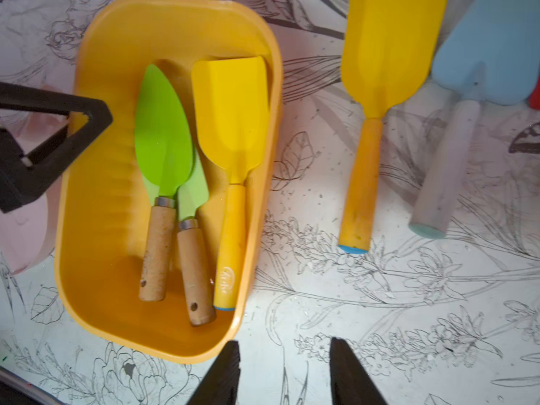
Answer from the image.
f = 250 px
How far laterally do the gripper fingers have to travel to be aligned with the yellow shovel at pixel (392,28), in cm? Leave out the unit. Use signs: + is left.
-8
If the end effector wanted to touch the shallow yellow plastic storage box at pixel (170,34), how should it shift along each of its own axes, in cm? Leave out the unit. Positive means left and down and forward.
(10, -12, 18)
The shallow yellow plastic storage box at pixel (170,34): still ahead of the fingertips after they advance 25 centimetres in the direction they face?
Nope.
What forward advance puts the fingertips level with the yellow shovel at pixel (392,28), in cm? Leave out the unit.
18
